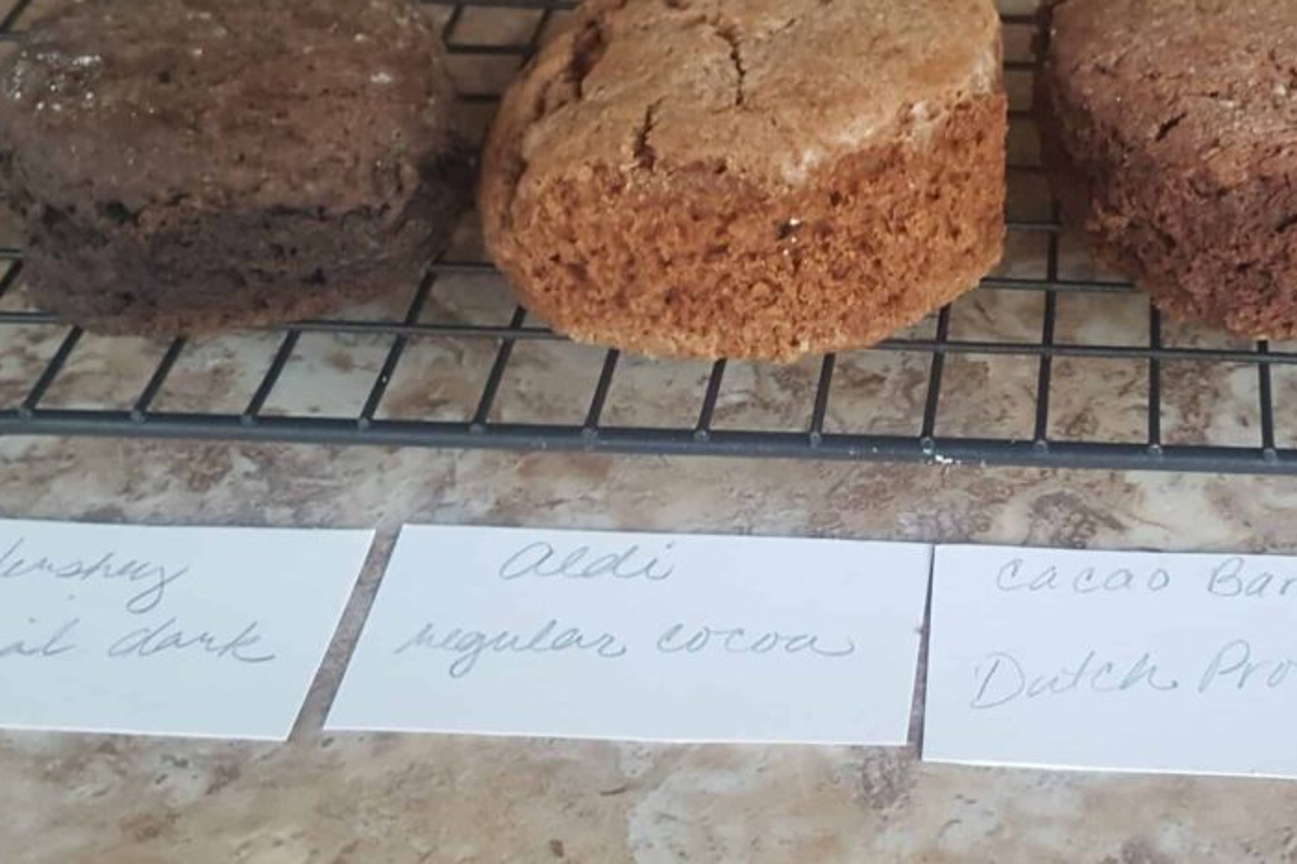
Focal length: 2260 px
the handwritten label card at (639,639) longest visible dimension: 9 cm
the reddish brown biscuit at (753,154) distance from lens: 34 cm
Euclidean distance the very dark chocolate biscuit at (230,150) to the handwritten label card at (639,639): 10 cm
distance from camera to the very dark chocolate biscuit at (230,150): 35 cm
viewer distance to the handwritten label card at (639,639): 35 cm
